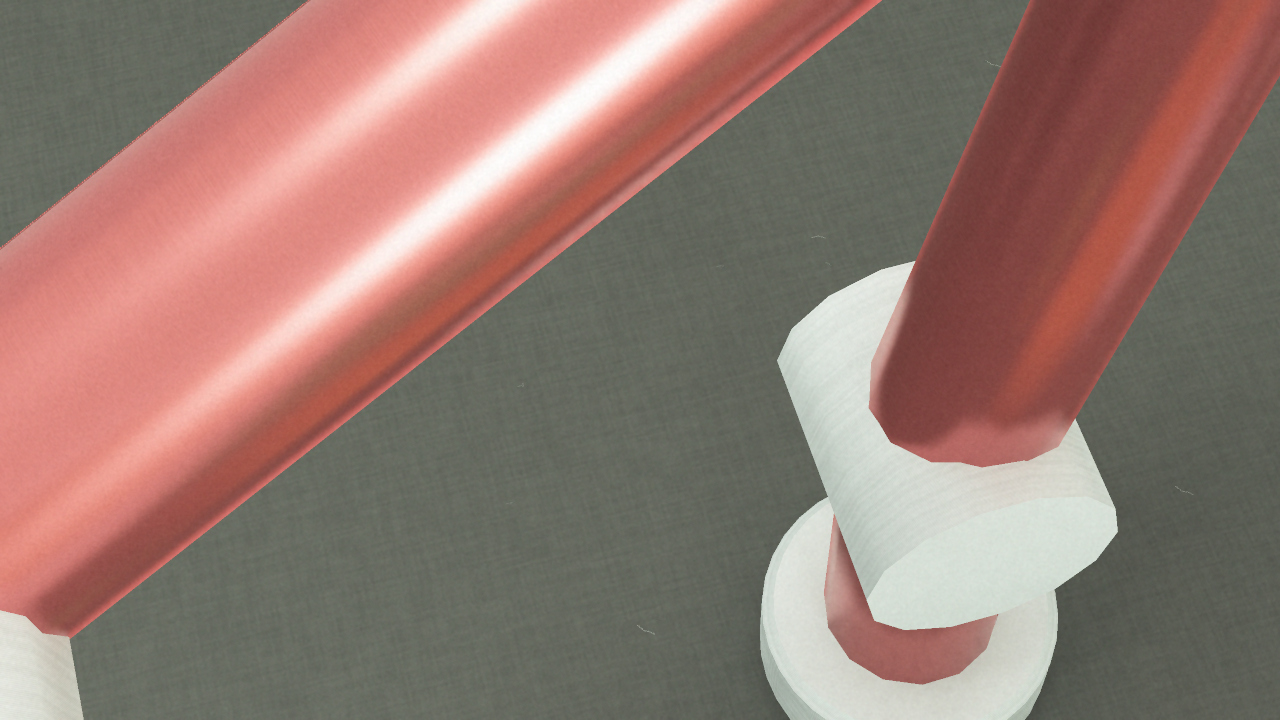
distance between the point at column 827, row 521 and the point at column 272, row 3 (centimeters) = 35.8
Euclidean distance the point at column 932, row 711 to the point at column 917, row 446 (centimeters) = 15.9
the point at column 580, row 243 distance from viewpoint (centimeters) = 93.3
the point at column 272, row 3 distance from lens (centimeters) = 99.9
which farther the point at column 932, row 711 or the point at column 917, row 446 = point at column 932, row 711
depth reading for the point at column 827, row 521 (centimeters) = 82.8
